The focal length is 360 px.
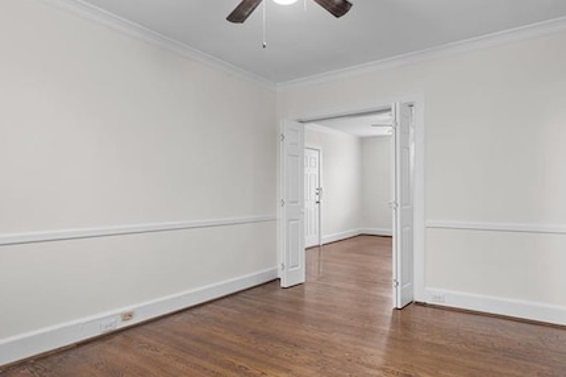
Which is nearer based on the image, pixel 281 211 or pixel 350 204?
pixel 281 211

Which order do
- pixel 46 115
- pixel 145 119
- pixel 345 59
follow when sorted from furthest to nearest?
1. pixel 345 59
2. pixel 145 119
3. pixel 46 115

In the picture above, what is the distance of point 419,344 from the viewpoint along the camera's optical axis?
105 inches

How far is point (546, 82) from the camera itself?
10.2ft

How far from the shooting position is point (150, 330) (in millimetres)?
3113

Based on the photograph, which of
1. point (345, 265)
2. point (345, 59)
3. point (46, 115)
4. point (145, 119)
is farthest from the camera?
point (345, 265)

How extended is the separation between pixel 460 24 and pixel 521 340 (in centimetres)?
271

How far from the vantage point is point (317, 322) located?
3192 millimetres

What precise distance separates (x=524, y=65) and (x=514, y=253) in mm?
1732

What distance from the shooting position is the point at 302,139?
4.79m

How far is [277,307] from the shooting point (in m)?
3.65

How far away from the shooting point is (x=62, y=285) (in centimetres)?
278

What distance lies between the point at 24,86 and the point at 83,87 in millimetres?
411

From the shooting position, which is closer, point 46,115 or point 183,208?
point 46,115

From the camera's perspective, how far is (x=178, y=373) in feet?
7.61

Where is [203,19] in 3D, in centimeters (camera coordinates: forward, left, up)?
(315, 67, 144)

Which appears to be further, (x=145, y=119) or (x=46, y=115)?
(x=145, y=119)

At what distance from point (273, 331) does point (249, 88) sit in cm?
295

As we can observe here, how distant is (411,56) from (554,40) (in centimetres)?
125

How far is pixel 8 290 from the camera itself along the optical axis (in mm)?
2510

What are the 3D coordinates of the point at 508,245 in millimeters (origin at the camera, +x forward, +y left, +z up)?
(3232, -2125, -541)

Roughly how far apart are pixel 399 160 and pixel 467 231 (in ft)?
3.23

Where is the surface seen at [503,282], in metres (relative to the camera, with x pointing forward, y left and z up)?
(3.24, -2.09, -0.89)
